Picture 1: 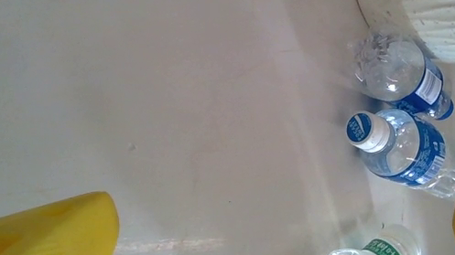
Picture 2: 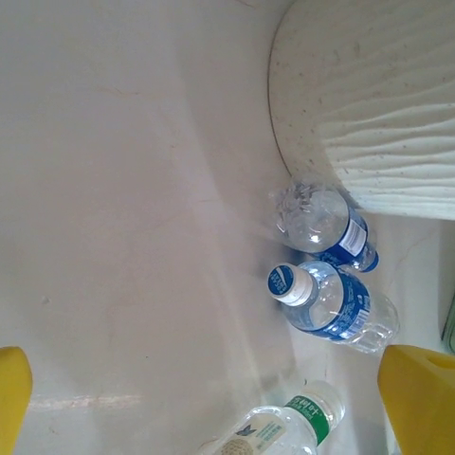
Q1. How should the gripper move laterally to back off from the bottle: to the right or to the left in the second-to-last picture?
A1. Left.

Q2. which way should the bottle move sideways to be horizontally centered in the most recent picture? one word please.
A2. Left.

